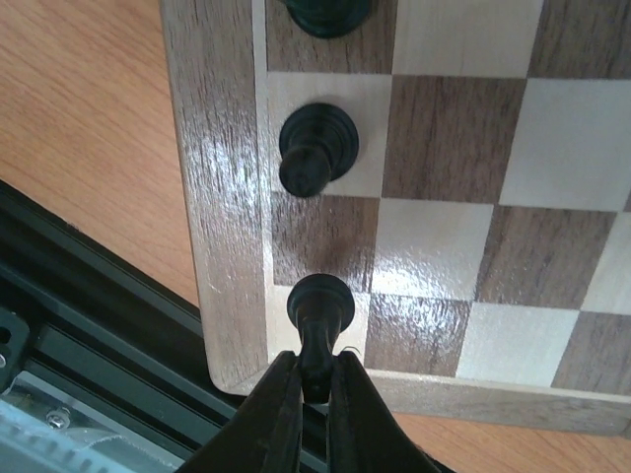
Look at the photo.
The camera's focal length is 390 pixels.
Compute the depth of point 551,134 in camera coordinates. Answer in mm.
Approx. 90 mm.

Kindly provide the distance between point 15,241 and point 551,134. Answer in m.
Approx. 0.203 m.

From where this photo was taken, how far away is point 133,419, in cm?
Approx. 20.0 cm.

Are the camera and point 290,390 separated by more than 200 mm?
Nope.

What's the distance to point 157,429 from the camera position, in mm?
Approx. 203 mm.

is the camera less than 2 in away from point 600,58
Nope.

